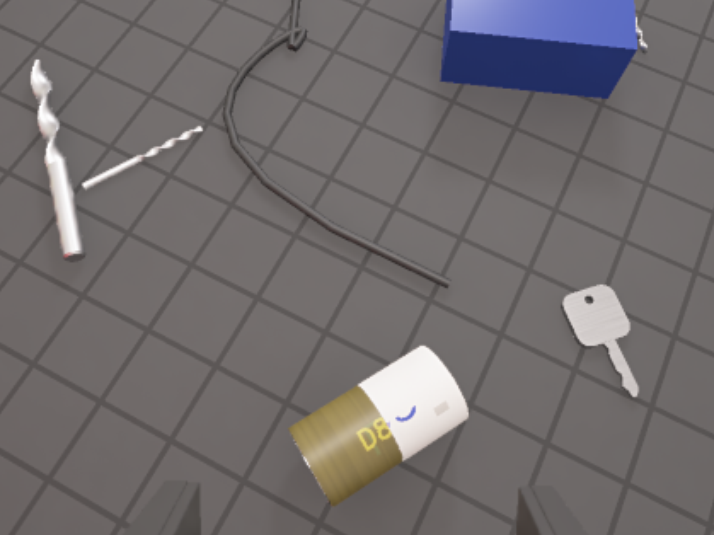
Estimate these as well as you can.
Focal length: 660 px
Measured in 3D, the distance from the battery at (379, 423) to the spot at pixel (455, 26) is 7 inches.
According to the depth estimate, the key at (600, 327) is 11 inches from the camera.
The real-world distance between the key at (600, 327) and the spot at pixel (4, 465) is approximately 10 inches.
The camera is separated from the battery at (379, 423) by 9 inches.
